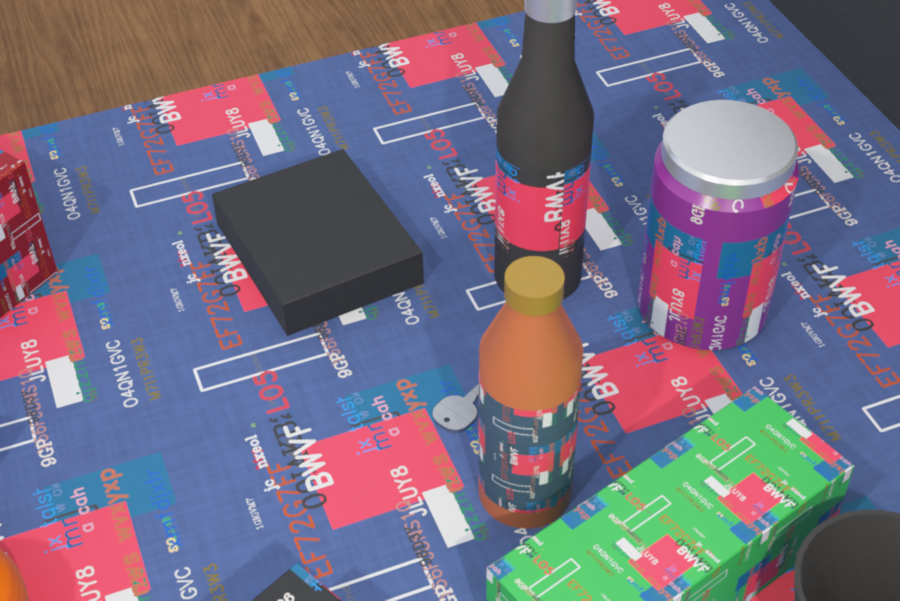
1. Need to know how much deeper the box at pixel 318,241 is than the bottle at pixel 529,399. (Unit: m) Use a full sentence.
From the camera, the box at pixel 318,241 is more distant than the bottle at pixel 529,399 by 0.210m.
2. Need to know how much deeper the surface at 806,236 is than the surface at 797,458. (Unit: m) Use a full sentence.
From the camera, the surface at 806,236 is more distant than the surface at 797,458 by 0.223m.
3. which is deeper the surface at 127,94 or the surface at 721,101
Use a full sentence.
Comparing the surface at 721,101 and the surface at 127,94, the more distant object is the surface at 127,94.
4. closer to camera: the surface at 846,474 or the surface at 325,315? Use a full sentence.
Depth-wise, of the surface at 846,474 and the surface at 325,315, the nearer is the surface at 846,474.
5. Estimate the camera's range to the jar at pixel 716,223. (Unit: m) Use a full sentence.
In this image, the depth of the jar at pixel 716,223 is roughly 0.811m.
